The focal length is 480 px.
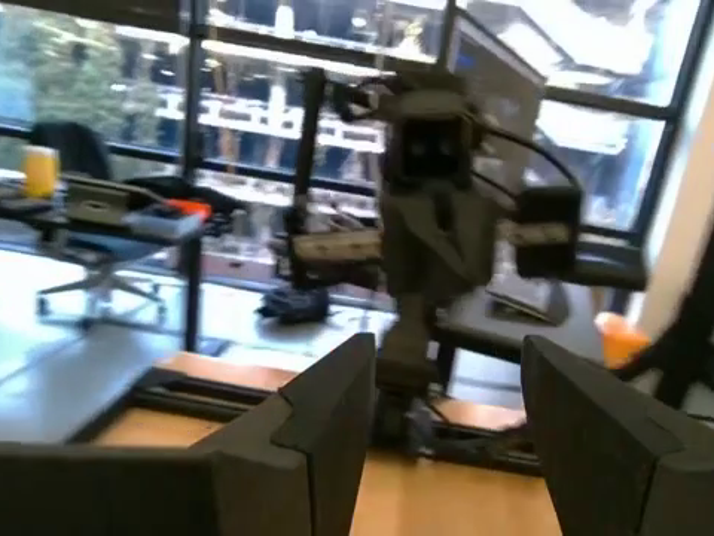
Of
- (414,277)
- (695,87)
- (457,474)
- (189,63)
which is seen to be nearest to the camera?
(414,277)

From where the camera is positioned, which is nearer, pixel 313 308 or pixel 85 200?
pixel 85 200

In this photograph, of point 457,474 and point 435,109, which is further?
point 457,474

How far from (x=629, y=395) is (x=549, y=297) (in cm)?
119.3

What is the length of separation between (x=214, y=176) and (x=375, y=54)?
1.380 m

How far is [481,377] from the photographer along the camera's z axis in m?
2.554

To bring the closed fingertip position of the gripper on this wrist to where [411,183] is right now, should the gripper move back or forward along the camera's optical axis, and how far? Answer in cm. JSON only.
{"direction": "forward", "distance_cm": 19.5}

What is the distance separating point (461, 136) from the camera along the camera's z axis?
0.975 ft

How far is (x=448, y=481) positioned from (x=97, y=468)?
664mm

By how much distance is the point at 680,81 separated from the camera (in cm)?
289.2

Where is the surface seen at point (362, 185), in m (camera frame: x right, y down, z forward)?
(0.043, -0.551, 3.242)

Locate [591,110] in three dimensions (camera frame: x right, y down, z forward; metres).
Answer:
(1.565, -1.050, 3.068)

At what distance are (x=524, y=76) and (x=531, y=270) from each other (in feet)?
3.097

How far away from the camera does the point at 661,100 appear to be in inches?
117.40

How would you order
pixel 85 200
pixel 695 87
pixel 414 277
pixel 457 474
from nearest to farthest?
1. pixel 414 277
2. pixel 457 474
3. pixel 85 200
4. pixel 695 87

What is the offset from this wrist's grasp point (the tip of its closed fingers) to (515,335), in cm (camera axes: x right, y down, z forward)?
(31.1, 12.2, 87.1)

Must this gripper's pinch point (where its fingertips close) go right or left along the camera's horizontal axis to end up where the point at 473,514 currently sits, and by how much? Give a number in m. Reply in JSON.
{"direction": "right", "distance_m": 0.123}

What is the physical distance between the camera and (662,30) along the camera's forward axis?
288.1 centimetres

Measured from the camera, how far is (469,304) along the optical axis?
1110 mm

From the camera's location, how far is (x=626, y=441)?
0.059 m

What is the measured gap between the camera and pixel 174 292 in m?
3.222

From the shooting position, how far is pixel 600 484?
66mm

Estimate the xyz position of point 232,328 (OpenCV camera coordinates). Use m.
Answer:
(-0.694, 0.343, 2.806)

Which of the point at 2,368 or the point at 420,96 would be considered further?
the point at 2,368

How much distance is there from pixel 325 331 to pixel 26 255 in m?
2.279

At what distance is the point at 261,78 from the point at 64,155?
125.4cm

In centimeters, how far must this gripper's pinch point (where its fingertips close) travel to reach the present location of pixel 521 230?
21.8
